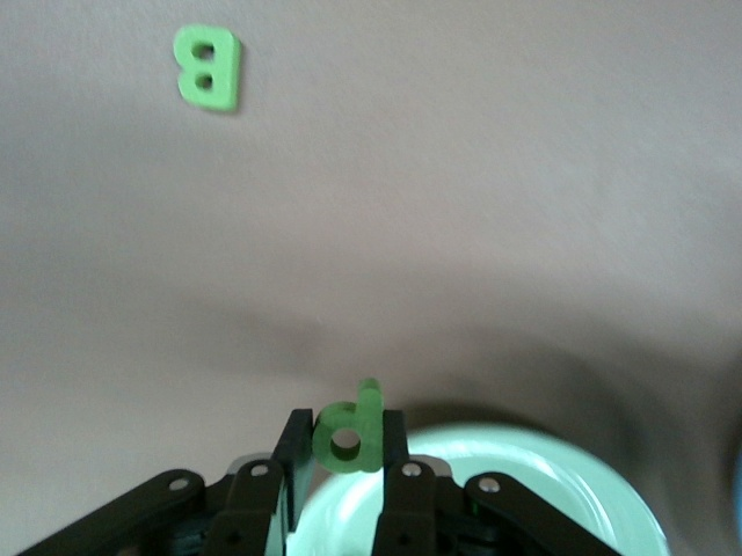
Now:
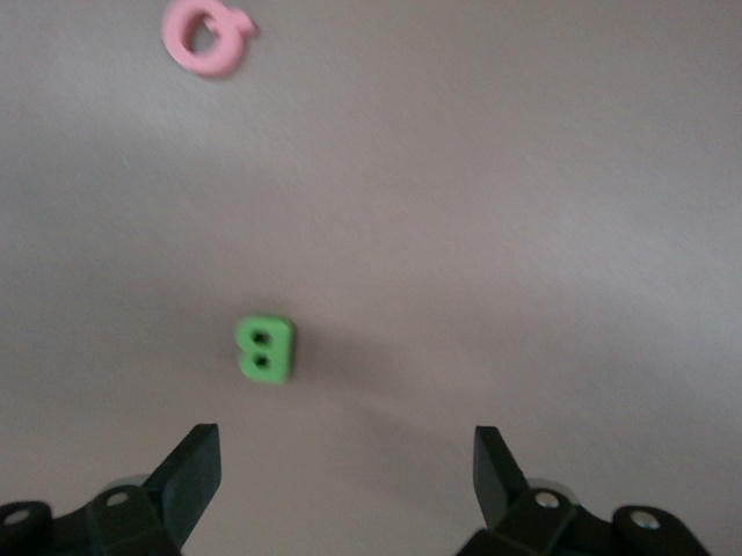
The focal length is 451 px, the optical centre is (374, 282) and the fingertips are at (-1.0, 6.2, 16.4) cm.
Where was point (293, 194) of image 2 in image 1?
out of view
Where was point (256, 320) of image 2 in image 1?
[199, 28]
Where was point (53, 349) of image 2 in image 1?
out of view
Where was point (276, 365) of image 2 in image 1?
[221, 87]
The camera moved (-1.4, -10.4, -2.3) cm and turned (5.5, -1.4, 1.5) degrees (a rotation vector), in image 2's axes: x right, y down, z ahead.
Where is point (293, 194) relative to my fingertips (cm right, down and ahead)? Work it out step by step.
In image 1: out of view, so can't triangulate
Depth ≈ 21.4 cm
Right of the camera = (x - centre x) · depth / focal length = (293 - 374) · 21.4 / 451 = -3.8 cm
Down from the camera = (y - centre y) · depth / focal length = (194 - 282) · 21.4 / 451 = -4.2 cm
Offset = (right, down, depth) - fingertips = (-3.8, -4.2, 21.4) - (-1.0, 6.2, 16.4) = (-2.8, -10.4, 5.0) cm
Is that point where the fingertips would close? no
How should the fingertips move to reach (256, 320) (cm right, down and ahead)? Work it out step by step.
In image 1: (199, 28)
Lens distortion: small
Without the rotation = (199, 28) rotated by (-5.5, 1.4, -1.5) degrees = (214, 88)
Disparity in y = 88 - 320 = -232 px
Pixels from centre = 88 - 282 = -194 px
Depth = (focal length · move down - pixels from centre · move ahead) / disparity = (451 · (-10.4) - (-194) · (-2.3)) / (-232) = (-4690.4 - 446.2) / (-232) = -5136.6 / (-232) = 22.1 cm
Right of the camera = (x - centre x) · depth / focal length = (256 - 374) · 22.1 / 451 = -5.8 cm
Down from the camera = (y - centre y) · depth / focal length = (320 - 282) · 22.1 / 451 = 1.9 cm
Offset = (right, down, depth) - fingertips = (-5.8, 1.9, 22.1) - (-1.0, 6.2, 16.4) = (-4.8, -4.3, 5.7) cm
Is that point where the fingertips would close? no
